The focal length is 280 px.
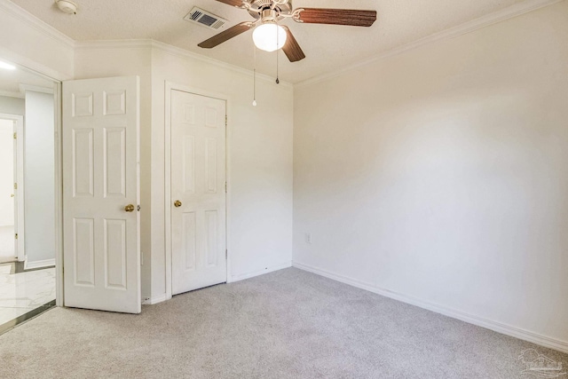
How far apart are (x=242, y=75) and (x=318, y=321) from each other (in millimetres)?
2807

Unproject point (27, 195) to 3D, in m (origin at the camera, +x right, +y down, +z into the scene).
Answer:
(-3.45, 0.08, 3.76)

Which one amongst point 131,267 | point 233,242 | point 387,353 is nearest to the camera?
point 387,353

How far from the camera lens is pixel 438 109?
2541 millimetres

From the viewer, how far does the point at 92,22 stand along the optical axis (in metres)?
2.34

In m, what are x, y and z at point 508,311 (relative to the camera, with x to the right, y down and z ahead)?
(1.76, 0.95, 2.20)

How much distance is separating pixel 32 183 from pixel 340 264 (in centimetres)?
420

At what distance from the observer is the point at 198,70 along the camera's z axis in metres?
3.01

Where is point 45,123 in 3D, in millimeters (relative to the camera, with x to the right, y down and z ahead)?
(-3230, -890, 3803)

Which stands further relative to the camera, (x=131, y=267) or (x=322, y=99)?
(x=322, y=99)

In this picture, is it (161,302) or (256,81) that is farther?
(256,81)

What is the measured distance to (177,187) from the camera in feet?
9.50

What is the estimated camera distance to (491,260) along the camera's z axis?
228cm

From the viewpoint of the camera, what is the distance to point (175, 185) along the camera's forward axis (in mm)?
2881

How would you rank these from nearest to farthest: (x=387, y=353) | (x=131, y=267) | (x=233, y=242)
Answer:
(x=387, y=353) < (x=131, y=267) < (x=233, y=242)

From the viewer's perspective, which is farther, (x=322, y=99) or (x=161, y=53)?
(x=322, y=99)

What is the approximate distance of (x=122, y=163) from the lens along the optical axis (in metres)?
2.50

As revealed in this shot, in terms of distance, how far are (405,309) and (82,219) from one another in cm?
309

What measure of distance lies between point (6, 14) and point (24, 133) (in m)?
2.56

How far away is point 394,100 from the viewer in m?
2.85

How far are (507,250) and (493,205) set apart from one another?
36cm

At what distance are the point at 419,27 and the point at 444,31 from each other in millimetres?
256

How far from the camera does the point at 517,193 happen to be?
2.15m
